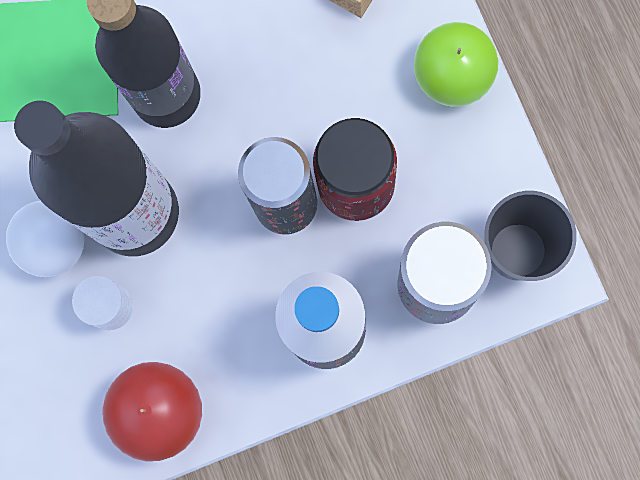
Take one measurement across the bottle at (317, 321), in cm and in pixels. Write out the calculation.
True span ≈ 6.3 cm
Endpoints: (275, 321), (364, 321)
Span in the image = 364 − 275 = 89 px
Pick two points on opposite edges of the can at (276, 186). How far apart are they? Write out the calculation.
True span ≈ 5.0 cm
Endpoints: (249, 200), (310, 170)
Span in the image = √((310 − 249)² + (200 − 170)²) = 68 px
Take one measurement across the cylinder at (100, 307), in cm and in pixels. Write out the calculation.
True span ≈ 3.7 cm
Endpoints: (92, 324), (113, 282)
Span in the image = √((113 − 92)² + (324 − 282)²) = 47 px
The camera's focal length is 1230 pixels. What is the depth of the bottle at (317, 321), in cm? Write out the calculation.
Depth = focal length × true span / span in the image = 1230 × 6.3 / 89 = 87.1 cm
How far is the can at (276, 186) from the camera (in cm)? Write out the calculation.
Depth = focal length × true span / span in the image = 1230 × 5.0 / 68 = 90.4 cm
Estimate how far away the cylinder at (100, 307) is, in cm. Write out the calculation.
Depth = focal length × true span / span in the image = 1230 × 3.7 / 47 = 96.8 cm
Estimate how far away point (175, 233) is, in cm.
103.3
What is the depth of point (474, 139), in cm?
103.4
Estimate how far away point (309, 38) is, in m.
1.054
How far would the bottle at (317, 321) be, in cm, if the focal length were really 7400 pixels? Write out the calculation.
Depth = focal length × true span / span in the image = 7400 × 6.3 / 89 = 523.8 cm
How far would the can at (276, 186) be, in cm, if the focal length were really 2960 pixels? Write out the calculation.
Depth = focal length × true span / span in the image = 2960 × 5.0 / 68 = 217.6 cm
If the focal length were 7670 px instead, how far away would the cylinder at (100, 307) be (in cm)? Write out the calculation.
Depth = focal length × true span / span in the image = 7670 × 3.7 / 47 = 603.8 cm
